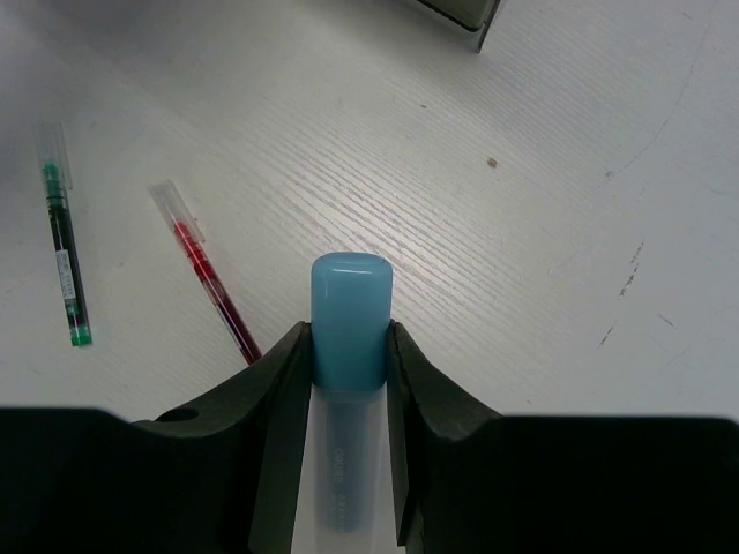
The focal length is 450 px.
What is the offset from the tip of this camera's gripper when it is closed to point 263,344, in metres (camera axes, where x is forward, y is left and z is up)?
(0.126, 0.058, -0.020)

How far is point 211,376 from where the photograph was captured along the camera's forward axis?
0.274 metres

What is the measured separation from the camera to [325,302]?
0.131 m

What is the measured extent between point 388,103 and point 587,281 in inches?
6.51

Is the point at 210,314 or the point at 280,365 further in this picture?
the point at 210,314

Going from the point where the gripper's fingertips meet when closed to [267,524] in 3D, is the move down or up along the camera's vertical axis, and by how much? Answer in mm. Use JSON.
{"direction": "down", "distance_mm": 26}

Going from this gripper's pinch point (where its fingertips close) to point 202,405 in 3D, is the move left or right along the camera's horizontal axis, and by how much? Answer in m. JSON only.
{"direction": "left", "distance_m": 0.024}

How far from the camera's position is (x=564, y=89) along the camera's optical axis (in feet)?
0.929

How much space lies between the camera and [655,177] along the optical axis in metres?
0.280

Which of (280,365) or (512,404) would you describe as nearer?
(280,365)

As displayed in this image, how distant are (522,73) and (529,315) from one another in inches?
6.02

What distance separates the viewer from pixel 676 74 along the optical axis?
0.284 metres

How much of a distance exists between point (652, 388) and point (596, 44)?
21.9cm

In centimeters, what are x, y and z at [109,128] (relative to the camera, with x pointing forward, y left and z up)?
(28.3, 16.5, 9.8)

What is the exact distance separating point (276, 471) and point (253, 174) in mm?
229

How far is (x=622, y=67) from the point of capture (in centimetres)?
28.4

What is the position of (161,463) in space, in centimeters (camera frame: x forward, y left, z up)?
(4.5, 2.1, -1.8)

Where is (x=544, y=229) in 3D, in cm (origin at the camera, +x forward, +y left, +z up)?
(27.9, -10.8, 3.4)

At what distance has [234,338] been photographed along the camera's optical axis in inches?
10.81

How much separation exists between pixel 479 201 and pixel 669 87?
142 mm

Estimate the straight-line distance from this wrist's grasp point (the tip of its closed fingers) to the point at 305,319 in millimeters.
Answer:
131

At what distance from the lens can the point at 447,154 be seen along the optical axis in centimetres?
28.1

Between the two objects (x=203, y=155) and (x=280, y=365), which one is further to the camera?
(x=203, y=155)

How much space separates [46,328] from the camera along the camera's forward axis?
276 mm

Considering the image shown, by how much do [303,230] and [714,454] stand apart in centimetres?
25.9
